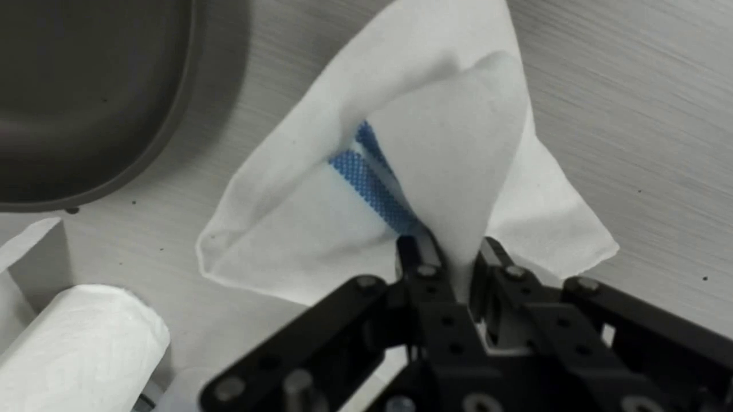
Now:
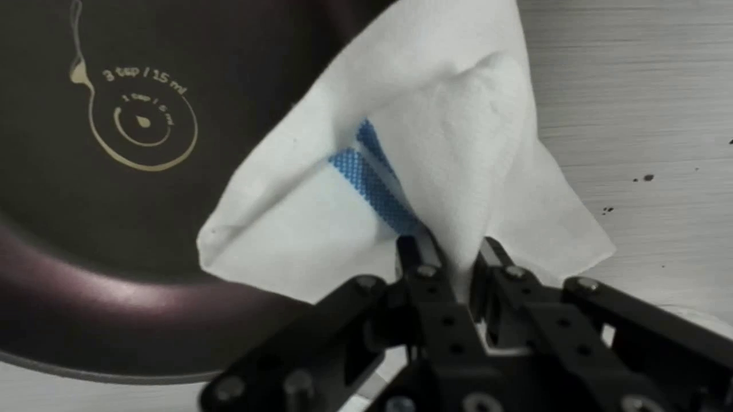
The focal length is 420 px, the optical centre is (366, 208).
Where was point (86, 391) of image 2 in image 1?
out of view
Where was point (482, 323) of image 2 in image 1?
on the gripper
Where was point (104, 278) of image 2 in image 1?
out of view
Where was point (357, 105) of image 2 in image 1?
moved
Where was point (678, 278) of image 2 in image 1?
hidden
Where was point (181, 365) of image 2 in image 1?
out of view
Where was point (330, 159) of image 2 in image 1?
moved
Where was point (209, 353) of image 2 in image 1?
out of view
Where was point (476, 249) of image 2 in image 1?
moved
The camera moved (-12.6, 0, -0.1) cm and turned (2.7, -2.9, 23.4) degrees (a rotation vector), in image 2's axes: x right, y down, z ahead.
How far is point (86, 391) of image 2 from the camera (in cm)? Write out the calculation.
Match in image 1: out of view, so can't triangulate
Depth: about 35.2 cm
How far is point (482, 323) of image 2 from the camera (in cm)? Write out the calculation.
Match in image 1: it moves with the camera, so can't triangulate
Depth: about 13.8 cm
